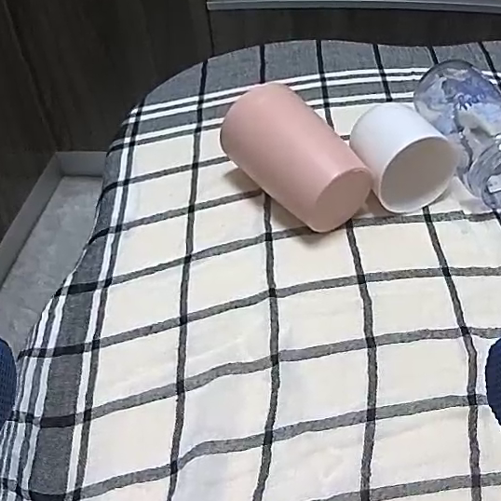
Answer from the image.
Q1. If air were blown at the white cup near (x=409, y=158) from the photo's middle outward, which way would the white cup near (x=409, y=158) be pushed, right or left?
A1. right

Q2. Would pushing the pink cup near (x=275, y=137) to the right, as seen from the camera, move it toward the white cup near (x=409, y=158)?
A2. yes

